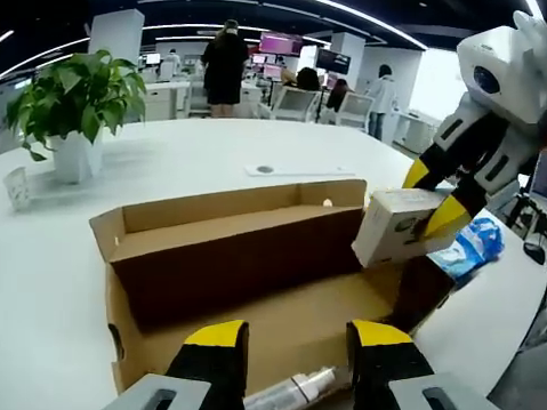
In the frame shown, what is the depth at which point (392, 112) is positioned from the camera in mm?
3516

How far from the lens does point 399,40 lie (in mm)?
4413

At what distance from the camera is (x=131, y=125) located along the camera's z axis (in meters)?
0.894

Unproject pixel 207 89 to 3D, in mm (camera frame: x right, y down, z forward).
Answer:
(-805, -1354, 2545)

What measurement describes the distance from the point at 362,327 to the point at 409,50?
6678 millimetres

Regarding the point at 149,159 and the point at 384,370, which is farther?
the point at 149,159

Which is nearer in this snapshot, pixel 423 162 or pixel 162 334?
pixel 423 162

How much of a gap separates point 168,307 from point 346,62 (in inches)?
168.93

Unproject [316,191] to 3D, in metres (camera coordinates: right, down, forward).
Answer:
(0.070, -0.022, 0.386)

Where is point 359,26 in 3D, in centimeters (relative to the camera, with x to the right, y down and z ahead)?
(194.8, -446.4, 449.2)

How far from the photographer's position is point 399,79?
4807mm

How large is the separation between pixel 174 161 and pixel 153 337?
1.509 ft

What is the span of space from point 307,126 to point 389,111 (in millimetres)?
3000

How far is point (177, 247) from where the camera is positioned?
195mm

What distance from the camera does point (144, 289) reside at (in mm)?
193

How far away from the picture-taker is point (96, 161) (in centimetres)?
47.2

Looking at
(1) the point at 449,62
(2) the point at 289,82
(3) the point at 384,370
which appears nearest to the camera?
(3) the point at 384,370

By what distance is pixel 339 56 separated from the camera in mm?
3370

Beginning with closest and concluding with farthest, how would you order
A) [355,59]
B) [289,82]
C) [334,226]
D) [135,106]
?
[334,226] < [135,106] < [289,82] < [355,59]

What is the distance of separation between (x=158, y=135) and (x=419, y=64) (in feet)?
19.697

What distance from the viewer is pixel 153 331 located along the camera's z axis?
0.664 feet

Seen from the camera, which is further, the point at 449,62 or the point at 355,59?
the point at 355,59

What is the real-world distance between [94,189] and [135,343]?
0.414 m
